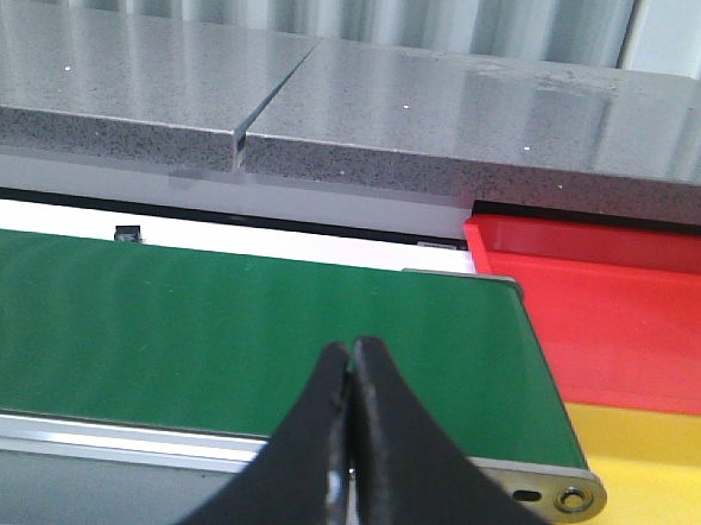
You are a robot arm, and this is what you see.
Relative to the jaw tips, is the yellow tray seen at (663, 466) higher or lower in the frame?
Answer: Lower.
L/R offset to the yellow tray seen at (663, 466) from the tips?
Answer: Right: 6.9in.
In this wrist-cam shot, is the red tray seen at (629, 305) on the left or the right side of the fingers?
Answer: Right.
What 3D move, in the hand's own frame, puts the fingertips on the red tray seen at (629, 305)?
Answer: Right: 9.0in, down: 6.5in, forward: 13.5in.
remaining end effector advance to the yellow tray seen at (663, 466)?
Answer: Approx. 6.8in.
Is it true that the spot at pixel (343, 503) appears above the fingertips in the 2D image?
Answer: No.
